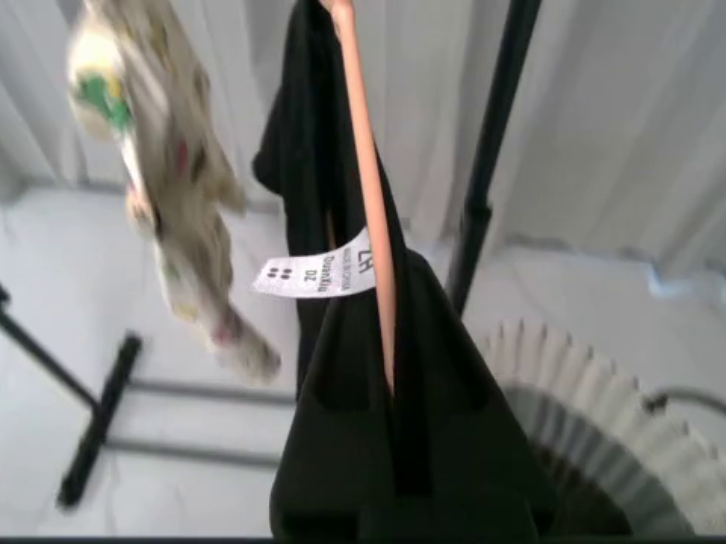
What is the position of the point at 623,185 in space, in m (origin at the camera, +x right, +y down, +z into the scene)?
(0.634, -0.212, 1.207)

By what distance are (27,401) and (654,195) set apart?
160.2cm

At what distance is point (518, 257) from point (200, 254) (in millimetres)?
1195

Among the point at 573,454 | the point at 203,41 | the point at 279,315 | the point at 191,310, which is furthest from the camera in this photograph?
the point at 279,315

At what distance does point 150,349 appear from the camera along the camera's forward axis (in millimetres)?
1218

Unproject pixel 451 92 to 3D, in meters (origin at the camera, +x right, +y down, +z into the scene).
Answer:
(0.192, -0.391, 1.069)

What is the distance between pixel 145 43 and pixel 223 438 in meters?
0.973

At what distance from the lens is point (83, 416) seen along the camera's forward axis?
110.7 cm

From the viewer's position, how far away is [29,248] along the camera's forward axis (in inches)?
54.76

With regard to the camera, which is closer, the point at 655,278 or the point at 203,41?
the point at 203,41

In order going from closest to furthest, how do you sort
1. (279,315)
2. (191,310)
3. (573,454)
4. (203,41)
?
(191,310) → (573,454) → (203,41) → (279,315)

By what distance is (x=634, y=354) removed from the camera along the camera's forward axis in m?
1.256

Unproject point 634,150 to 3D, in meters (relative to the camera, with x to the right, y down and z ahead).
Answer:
(0.613, -0.276, 1.121)

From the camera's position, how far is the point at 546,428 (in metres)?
0.910

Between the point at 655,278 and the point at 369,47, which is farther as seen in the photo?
the point at 655,278

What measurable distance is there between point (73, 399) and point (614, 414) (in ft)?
3.769

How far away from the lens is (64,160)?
1.452 meters

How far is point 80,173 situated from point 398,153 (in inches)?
39.47

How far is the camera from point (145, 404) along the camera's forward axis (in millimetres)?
1133

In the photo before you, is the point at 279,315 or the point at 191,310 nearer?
the point at 191,310

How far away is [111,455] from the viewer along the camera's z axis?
1057mm

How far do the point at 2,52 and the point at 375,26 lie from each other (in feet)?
3.149

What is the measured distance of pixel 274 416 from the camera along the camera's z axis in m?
1.128
